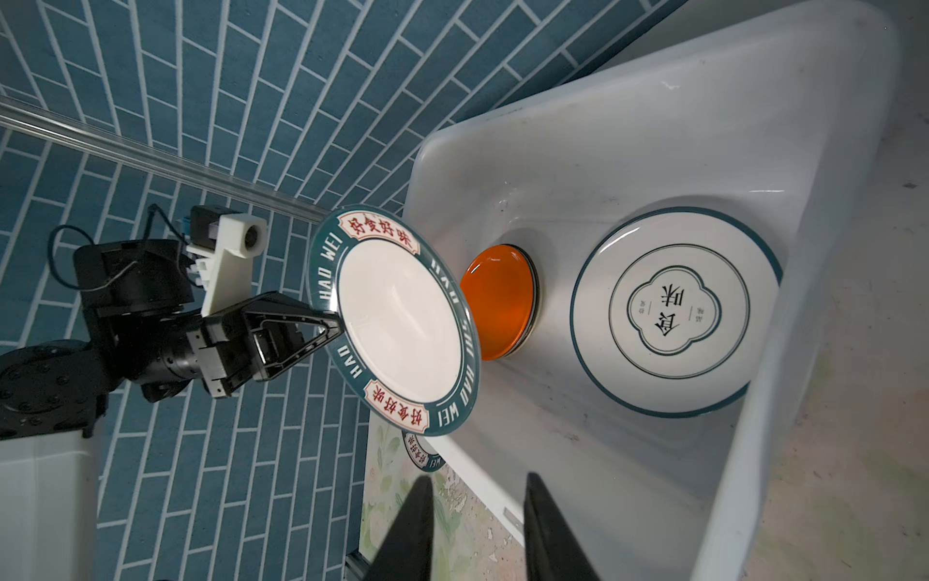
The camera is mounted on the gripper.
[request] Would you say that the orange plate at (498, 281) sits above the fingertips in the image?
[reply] Yes.
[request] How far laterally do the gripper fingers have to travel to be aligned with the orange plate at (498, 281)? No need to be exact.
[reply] Right 42 mm.
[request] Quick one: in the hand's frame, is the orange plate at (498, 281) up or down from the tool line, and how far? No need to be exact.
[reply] Down 92 mm.
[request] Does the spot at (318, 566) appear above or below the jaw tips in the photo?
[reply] Below.
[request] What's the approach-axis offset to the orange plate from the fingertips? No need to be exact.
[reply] 357 mm.
